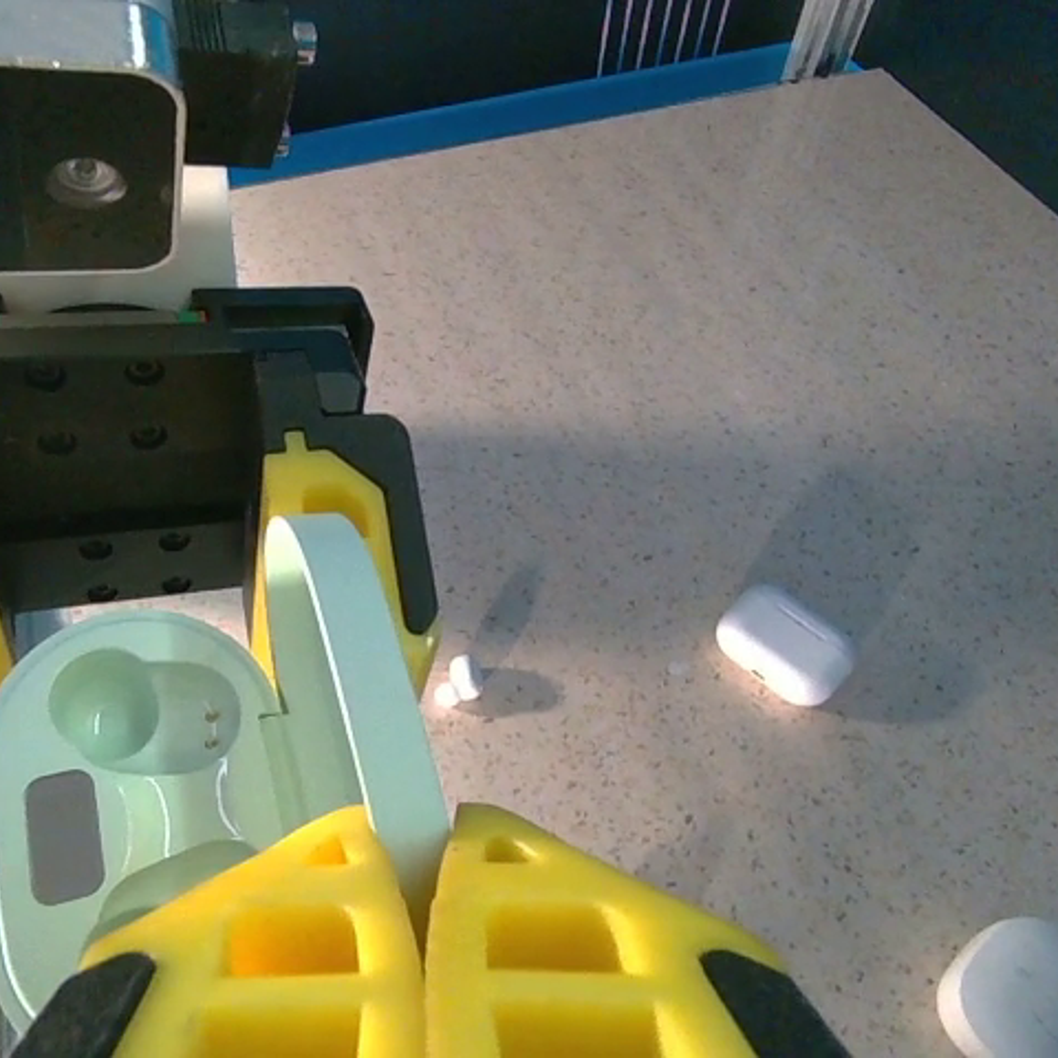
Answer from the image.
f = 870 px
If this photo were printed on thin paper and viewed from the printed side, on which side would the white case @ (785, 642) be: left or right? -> right
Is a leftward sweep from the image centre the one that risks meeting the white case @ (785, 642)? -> no
